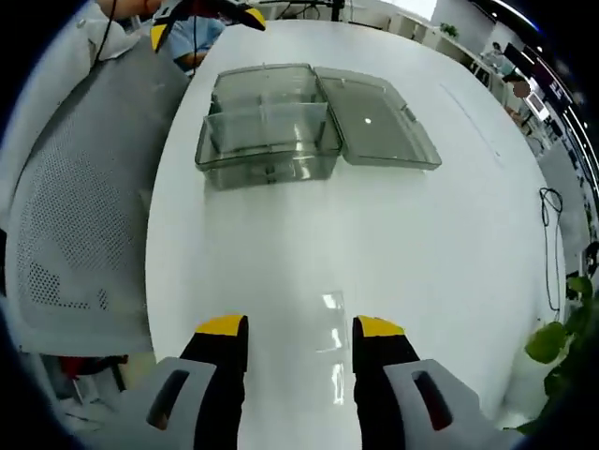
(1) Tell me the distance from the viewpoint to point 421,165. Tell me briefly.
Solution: Roughly 16.1 cm from the viewpoint.
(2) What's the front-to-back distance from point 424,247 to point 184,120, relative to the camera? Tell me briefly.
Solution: Something like 4.2 cm.
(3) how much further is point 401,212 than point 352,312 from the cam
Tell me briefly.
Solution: 3.0 cm behind.
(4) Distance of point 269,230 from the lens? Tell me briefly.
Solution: The depth is 16.5 cm.
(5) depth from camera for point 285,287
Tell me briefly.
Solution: It's about 15.1 cm away.
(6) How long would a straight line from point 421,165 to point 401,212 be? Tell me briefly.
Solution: Somewhere around 5.2 cm.
